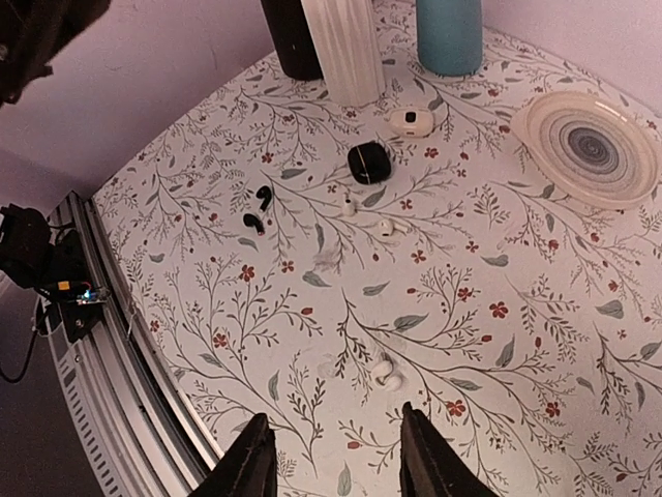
* **the spot at column 122, row 156 or the spot at column 533, row 434 nearer camera:** The spot at column 533, row 434.
* **the spot at column 392, row 420 or the spot at column 341, row 49 nearer camera:** The spot at column 392, row 420.
* **the spot at column 278, row 278 or the spot at column 263, row 387 nearer camera:** The spot at column 263, row 387.
* **range to the spot at column 96, row 426:** 31.4 centimetres.
* **point-to-point distance the spot at column 278, row 278–the spot at column 122, row 156:** 45.8 centimetres.
* **line length the spot at column 533, row 434 to the spot at column 341, row 49:** 44.4 centimetres.
